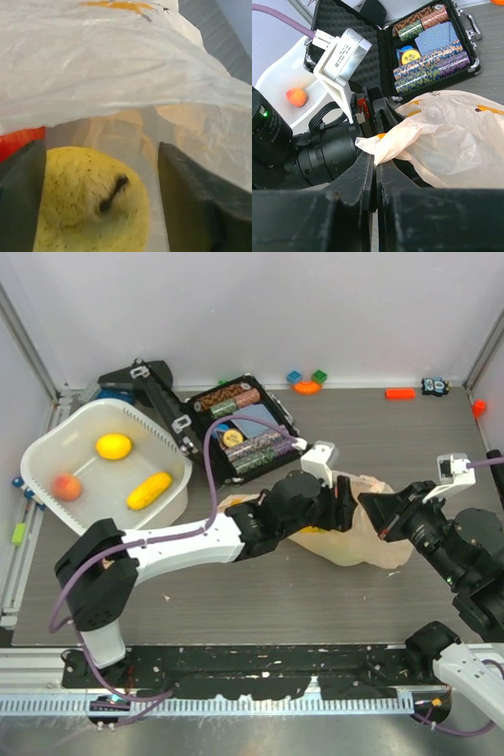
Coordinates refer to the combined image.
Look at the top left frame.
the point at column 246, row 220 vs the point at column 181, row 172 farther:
the point at column 181, row 172
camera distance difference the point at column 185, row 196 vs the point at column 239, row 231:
39 mm
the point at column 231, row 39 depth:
512 mm
